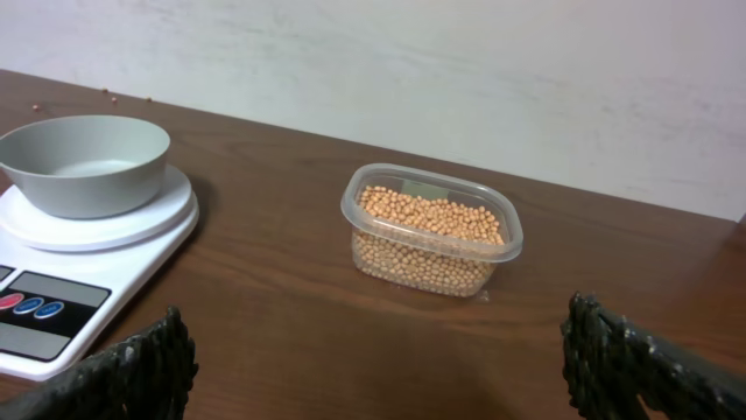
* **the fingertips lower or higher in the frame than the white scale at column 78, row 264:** lower
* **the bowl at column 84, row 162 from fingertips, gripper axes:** 27.0 centimeters to the left, then 3.7 centimeters down, then 26.4 centimeters forward
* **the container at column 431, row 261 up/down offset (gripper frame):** 10.1 centimeters down
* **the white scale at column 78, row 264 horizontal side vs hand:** left
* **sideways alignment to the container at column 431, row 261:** 5.1 centimeters to the right
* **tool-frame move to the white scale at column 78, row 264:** 21.6 centimeters to the left, then 8.2 centimeters down, then 16.2 centimeters forward
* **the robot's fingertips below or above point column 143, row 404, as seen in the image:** above
